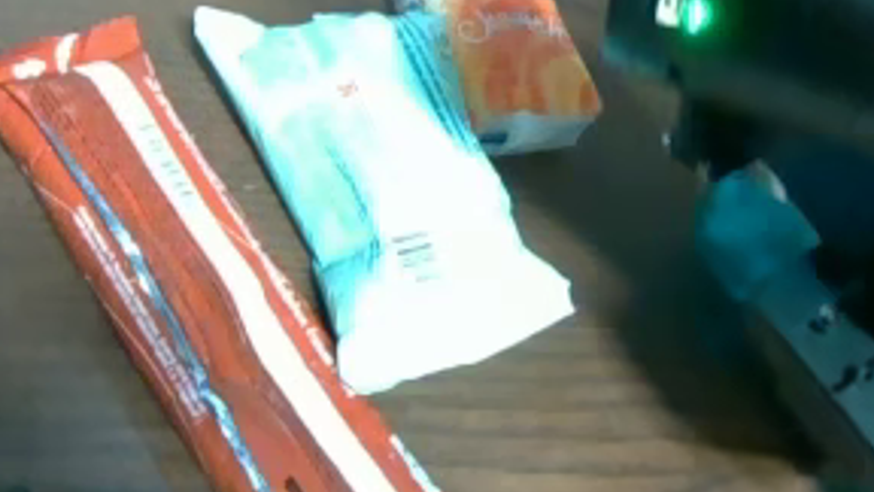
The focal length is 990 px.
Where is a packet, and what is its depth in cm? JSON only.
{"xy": [341, 89], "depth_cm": 27.1}
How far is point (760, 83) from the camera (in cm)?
17.4
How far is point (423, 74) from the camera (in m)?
0.29
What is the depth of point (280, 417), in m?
0.24
